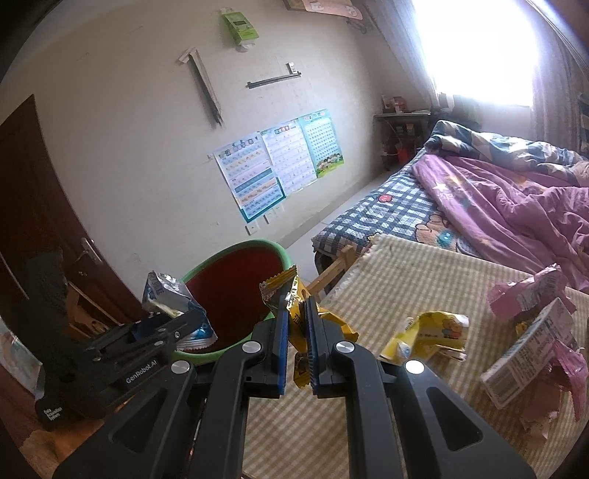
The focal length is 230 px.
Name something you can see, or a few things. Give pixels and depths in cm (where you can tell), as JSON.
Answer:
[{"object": "white carton", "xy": [530, 353]}, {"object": "yellow packet", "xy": [430, 333], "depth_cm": 19.5}, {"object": "basin", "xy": [235, 291], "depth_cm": 44.3}, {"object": "purple quilt", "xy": [515, 206]}, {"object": "yellow wrapper", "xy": [294, 313], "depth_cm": 11.0}, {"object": "yellow checked mat", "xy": [387, 291], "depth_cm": 29.7}]

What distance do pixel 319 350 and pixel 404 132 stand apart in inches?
115.72

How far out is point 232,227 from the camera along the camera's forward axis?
1594 mm

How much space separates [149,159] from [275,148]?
93.6cm

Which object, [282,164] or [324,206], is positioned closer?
[282,164]

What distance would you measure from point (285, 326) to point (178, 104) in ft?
5.074

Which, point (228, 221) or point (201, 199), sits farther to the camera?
point (228, 221)

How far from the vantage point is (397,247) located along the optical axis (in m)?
0.357

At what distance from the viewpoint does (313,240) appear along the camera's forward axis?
3.499ft

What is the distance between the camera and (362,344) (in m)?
0.247

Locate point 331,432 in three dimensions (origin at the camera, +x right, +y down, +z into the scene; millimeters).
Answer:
(37, 188, 173)

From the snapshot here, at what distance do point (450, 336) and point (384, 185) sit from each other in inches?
48.02

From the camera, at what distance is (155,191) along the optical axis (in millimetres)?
1175

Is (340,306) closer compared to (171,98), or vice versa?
(340,306)

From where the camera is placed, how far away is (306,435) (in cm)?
17.6

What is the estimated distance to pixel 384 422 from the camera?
4.1cm

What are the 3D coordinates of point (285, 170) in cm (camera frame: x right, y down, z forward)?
(-8.0, -62.1, 173.1)

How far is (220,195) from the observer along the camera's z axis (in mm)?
1461
